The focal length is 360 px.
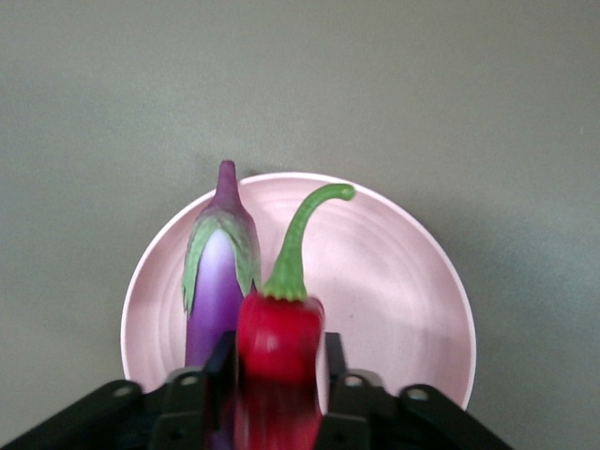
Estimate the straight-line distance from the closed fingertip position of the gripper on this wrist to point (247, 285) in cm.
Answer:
4.0

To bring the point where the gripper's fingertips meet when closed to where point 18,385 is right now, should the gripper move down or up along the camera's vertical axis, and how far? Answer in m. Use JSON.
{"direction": "down", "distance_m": 0.045}

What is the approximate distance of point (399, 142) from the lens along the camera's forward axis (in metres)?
0.213

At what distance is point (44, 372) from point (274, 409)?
0.205 metres

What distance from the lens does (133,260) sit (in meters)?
0.233

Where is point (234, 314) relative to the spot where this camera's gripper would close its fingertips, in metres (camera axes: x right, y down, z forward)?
(-0.022, -0.022, 0.008)

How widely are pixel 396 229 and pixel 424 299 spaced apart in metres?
0.044

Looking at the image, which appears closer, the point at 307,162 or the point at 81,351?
the point at 307,162

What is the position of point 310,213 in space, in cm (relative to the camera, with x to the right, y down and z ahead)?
(0.3, -0.7, 16.0)

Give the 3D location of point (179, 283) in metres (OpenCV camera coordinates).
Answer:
(-0.075, 0.033, 0.221)

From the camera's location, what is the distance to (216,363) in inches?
5.19

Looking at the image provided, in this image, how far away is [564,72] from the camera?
20.3 centimetres

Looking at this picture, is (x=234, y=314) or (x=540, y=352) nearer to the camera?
(x=234, y=314)

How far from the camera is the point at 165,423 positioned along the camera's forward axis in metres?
0.089

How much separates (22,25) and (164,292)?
0.189 meters

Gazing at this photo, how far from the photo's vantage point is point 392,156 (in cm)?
21.4

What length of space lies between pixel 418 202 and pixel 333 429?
15.6 centimetres

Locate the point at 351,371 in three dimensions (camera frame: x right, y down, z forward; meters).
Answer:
(0.017, 0.050, 0.126)

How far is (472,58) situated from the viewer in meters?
0.206

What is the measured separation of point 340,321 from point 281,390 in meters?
0.094

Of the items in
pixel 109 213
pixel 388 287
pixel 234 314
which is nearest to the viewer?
pixel 234 314

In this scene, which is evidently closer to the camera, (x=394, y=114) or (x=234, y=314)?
(x=234, y=314)

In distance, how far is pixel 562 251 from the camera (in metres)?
0.211

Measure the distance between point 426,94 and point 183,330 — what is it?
203 millimetres

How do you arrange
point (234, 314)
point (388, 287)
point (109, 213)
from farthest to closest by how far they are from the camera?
point (109, 213), point (388, 287), point (234, 314)

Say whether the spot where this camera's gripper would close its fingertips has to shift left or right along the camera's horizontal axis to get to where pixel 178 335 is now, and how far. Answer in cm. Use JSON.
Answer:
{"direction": "left", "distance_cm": 6.7}

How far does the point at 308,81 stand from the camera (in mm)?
215
